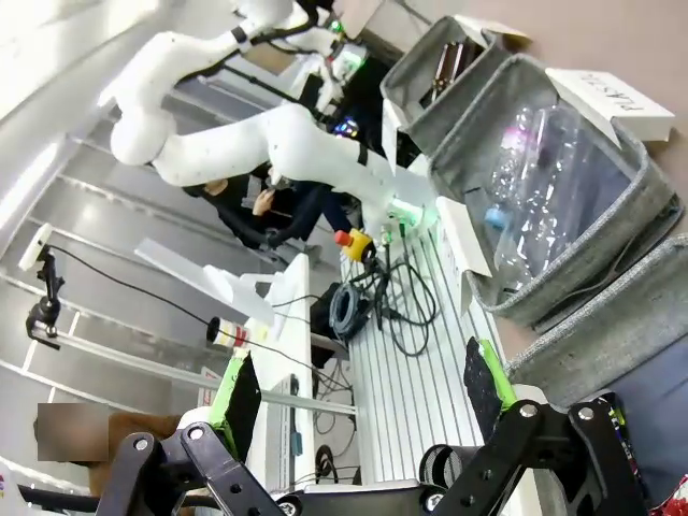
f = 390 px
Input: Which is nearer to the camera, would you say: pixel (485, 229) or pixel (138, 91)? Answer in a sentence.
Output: Pretty sure it's pixel (485, 229).
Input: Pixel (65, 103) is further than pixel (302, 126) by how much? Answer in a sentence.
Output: That's about 166.2 cm.
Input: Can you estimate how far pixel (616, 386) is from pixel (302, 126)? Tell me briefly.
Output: Close to 68.0 cm.
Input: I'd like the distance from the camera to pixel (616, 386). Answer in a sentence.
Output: It's roughly 29.0 cm from the lens.
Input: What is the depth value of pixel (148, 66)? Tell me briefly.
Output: Estimated at 61.6 cm.
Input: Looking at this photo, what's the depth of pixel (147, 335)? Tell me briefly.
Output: Looks like 262.3 cm.
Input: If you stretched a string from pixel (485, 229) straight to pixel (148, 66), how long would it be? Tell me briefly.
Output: Roughly 66.0 cm.
